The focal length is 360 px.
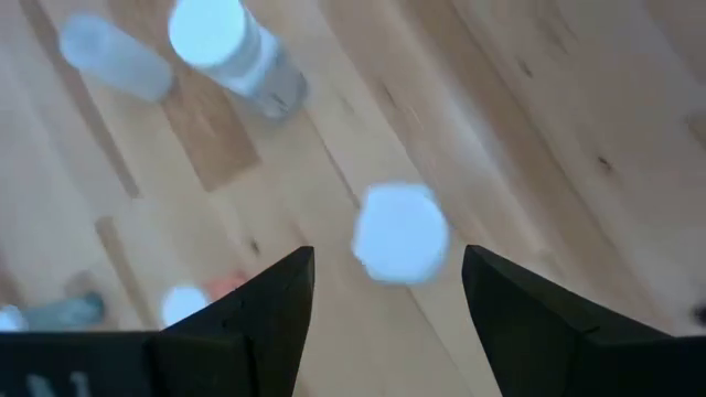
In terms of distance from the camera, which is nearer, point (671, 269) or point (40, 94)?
point (671, 269)

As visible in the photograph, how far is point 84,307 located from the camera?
9.58 inches

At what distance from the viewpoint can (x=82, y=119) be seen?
266 millimetres

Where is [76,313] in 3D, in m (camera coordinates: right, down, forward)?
(-0.188, 0.076, 0.236)

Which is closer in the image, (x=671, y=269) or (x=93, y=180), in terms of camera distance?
(x=671, y=269)

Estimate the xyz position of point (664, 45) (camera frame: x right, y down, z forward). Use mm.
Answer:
(194, -98, 223)

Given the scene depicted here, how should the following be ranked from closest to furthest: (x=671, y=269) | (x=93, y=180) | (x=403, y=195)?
1. (x=403, y=195)
2. (x=671, y=269)
3. (x=93, y=180)

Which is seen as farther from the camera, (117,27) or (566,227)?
(117,27)

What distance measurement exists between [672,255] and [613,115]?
0.093 meters

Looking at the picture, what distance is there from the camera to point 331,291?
239 millimetres

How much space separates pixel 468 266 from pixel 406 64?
0.178 meters

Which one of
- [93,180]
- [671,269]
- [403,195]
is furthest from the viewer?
[93,180]

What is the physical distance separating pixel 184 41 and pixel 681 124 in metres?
0.290

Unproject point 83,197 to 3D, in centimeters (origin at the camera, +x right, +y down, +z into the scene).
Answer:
(-20.4, -0.2, 26.3)

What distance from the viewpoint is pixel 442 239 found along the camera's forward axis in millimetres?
151

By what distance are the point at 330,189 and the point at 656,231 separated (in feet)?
0.679

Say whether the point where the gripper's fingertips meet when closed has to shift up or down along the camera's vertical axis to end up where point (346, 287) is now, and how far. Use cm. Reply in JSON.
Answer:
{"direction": "down", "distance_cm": 3.9}

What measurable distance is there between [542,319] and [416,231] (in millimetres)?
85

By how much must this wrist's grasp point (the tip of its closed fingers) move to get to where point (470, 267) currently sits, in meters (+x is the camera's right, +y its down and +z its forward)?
(0.021, 0.000, -0.009)

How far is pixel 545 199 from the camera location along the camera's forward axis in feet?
0.743

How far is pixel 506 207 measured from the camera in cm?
22.9

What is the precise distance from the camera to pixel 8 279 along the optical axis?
0.266 m

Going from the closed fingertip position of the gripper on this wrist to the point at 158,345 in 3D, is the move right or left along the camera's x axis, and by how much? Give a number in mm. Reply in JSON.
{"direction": "left", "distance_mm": 31}

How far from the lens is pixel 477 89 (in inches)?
9.23

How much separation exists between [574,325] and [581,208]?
196 millimetres

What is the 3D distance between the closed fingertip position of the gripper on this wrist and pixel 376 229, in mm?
45

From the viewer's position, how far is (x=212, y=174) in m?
0.252
